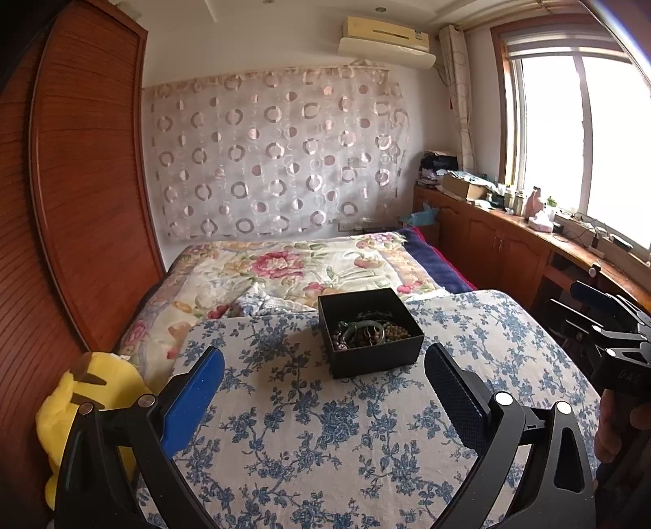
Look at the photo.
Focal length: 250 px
Compute the depth of the spot at pixel column 472, row 152 in camera coordinates. -> ~1.74 m
In this picture, how far from the camera is the spot at pixel column 296, row 431? -> ~0.25 m
Which has the larger depth value, the spot at pixel column 141, row 150 or the spot at pixel column 389, row 103? -> the spot at pixel column 389, row 103
Report the depth value at the spot at pixel column 475, row 131. -> ~1.65 m
Give me the depth of the spot at pixel column 277, row 121. -> ~1.74 m
Is the spot at pixel column 346, row 157 in excess of 3 m from the lens? Write 1 for yes and 0 for no. -> 0
